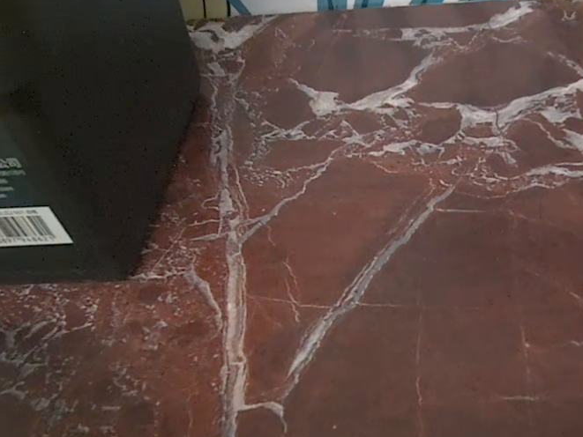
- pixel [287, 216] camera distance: 28.0 cm.
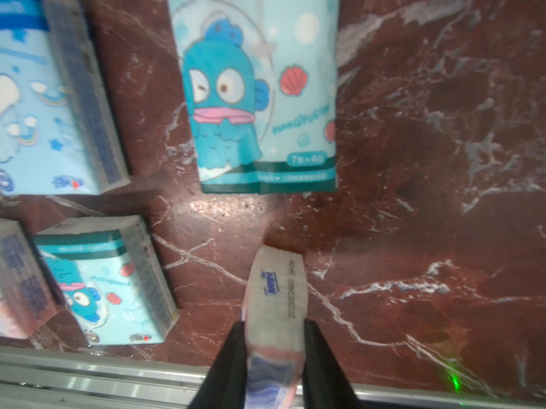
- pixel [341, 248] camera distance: 12.6 cm.
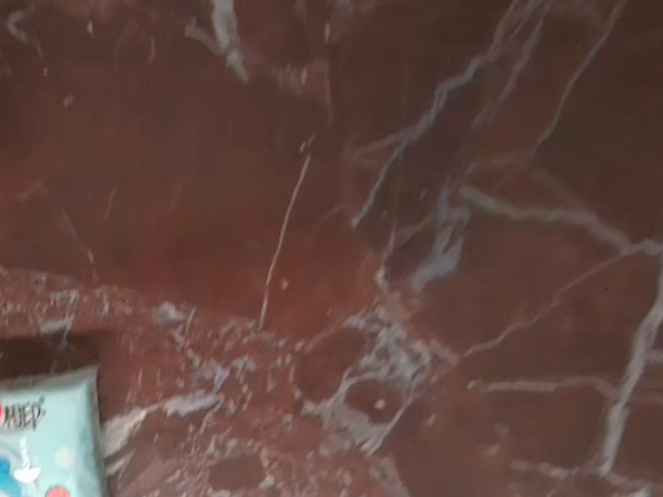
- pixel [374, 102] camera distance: 25.8 cm.
